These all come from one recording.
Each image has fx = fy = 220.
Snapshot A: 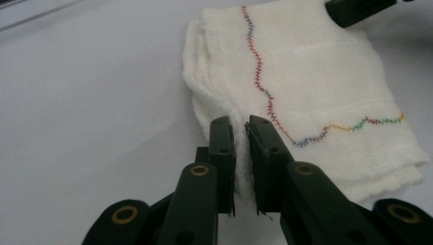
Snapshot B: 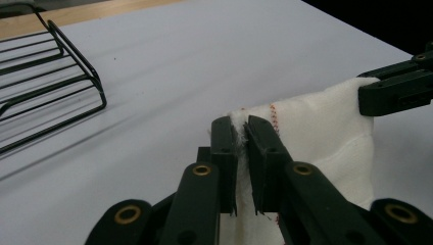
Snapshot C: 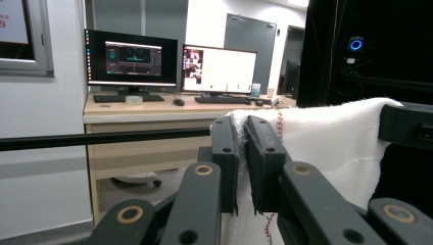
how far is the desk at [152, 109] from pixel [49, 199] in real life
72.2 cm
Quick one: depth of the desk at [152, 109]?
131.5 cm
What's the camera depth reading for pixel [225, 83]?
182.0 cm
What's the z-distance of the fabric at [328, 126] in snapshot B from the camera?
14.1 cm
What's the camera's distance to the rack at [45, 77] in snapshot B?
24.3 cm
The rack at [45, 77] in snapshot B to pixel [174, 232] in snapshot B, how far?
27.6 cm
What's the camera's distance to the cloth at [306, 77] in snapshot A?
13.8 cm
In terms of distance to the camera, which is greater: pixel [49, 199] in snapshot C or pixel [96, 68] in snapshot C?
Pixel [96, 68] in snapshot C
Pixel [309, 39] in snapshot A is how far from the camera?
15.3 cm
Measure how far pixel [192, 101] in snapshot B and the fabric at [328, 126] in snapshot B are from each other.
14.9 cm
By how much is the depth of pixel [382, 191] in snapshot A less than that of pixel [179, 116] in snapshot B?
12.8 cm
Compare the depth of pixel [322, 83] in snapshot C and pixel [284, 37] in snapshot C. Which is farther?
Pixel [284, 37] in snapshot C
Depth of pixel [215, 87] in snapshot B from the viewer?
27.0 cm
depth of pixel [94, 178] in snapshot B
18.0 cm
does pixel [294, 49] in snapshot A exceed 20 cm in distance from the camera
No
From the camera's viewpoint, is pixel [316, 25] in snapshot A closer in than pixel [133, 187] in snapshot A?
No
